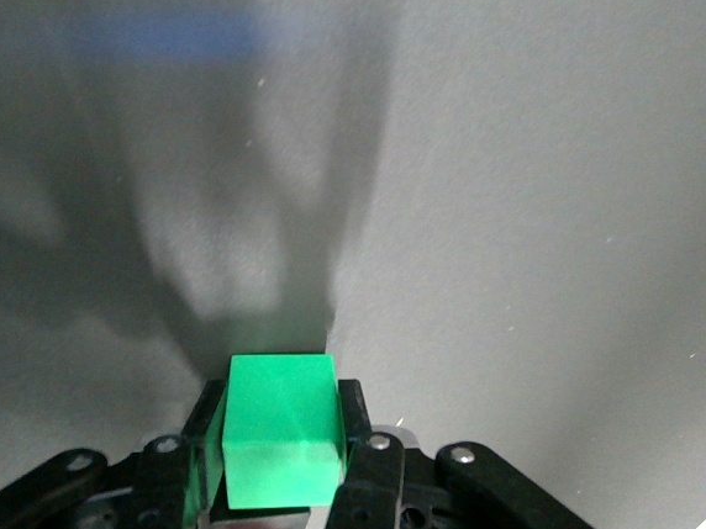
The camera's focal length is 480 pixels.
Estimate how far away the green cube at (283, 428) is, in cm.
14.2
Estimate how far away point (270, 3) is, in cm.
10.6
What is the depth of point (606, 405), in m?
0.24
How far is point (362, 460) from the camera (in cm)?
11.0
